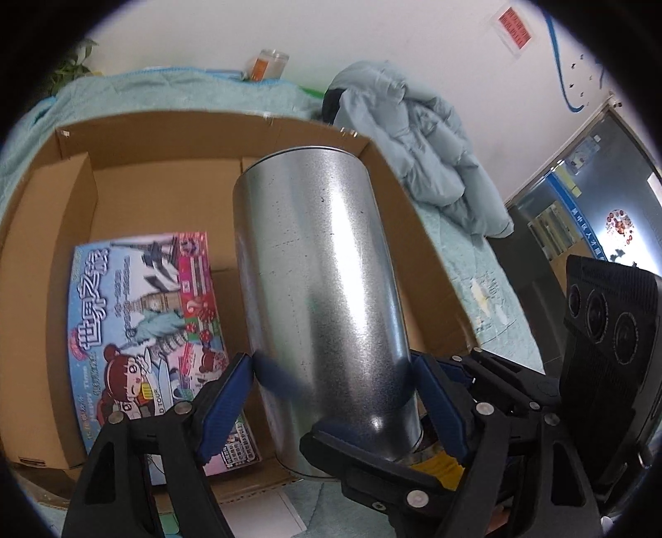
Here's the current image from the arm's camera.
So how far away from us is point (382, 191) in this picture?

approximately 31.8 centimeters

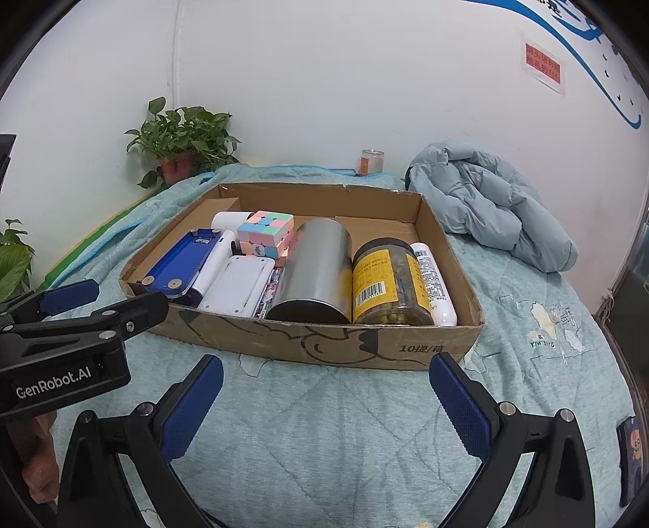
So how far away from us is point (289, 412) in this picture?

approximately 21.0 centimeters

